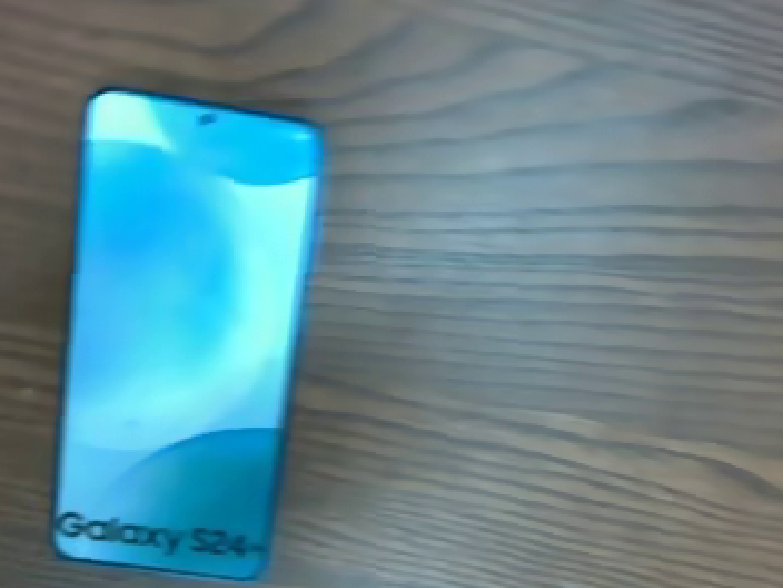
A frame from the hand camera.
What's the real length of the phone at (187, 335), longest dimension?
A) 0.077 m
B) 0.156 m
B
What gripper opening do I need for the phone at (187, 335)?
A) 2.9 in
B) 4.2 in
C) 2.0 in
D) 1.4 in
A
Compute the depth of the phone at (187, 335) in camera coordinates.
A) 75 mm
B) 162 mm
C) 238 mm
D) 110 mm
C
